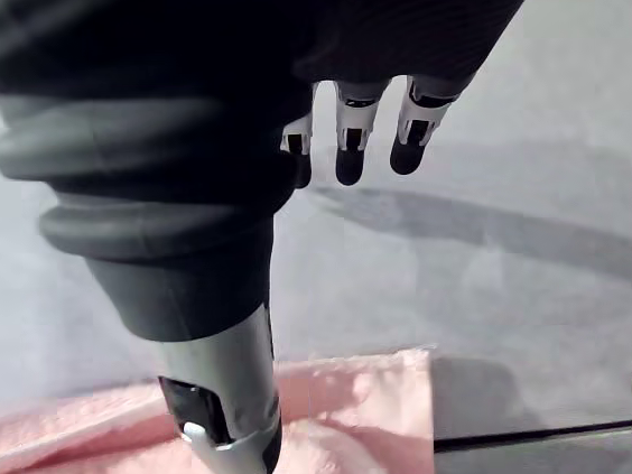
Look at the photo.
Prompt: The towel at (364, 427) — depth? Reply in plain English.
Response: 21.6 centimetres or so.

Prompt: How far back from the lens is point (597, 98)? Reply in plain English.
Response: Its depth is about 24.7 centimetres.

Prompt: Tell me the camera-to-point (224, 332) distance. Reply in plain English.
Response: It's 6.3 centimetres away.

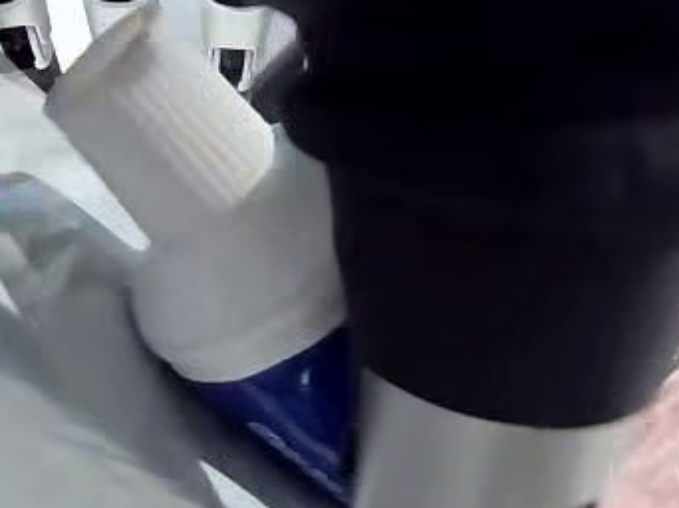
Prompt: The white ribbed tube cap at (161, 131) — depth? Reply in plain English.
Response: 7.9 centimetres or so.

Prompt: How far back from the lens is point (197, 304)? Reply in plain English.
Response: Its depth is about 8.2 centimetres.

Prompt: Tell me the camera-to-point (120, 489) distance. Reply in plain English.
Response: It's 6.4 centimetres away.

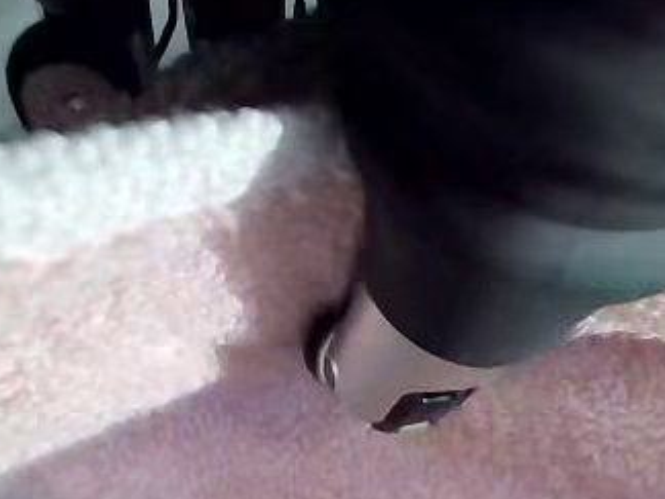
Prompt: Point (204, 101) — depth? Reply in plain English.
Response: 8.3 centimetres or so.

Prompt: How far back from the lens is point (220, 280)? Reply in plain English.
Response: Its depth is about 9.1 centimetres.

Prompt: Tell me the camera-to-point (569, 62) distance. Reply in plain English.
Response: It's 5.1 centimetres away.

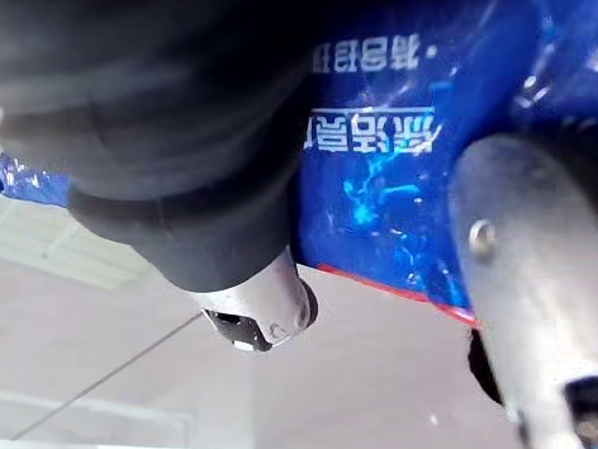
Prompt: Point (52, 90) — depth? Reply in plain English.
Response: 6.2 centimetres or so.

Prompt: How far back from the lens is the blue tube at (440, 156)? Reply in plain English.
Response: Its depth is about 6.8 centimetres.

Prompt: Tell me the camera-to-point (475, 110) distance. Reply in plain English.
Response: It's 6.3 centimetres away.

